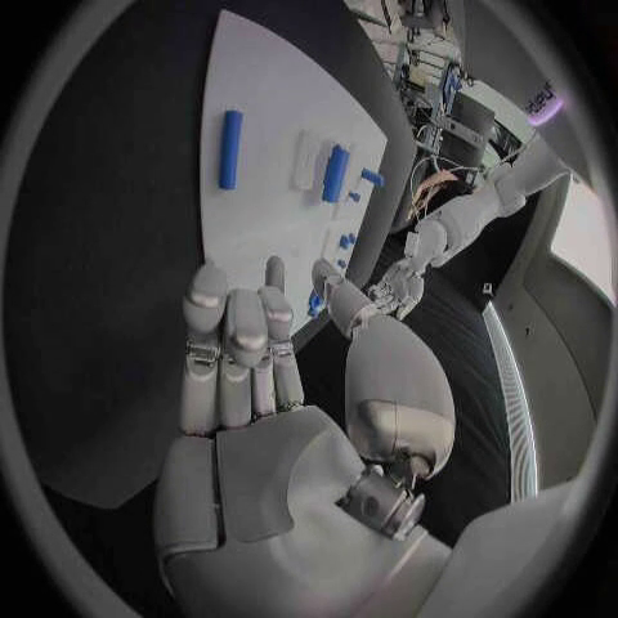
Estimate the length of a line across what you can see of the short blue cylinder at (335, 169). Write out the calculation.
Actual size ≈ 5.9 cm
Edges: (328, 201), (341, 146)
Size in the image = √((341 − 328)² + (201 − 146)²) = 57 px
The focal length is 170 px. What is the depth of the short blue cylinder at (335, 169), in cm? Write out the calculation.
Depth = focal length × actual size / size in the image = 170 × 5.9 / 57 = 17.6 cm
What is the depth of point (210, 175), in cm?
11.3
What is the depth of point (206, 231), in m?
0.135
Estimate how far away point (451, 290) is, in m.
1.851
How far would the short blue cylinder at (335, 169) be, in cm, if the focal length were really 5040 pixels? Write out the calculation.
Depth = focal length × actual size / size in the image = 5040 × 5.9 / 57 = 521.7 cm
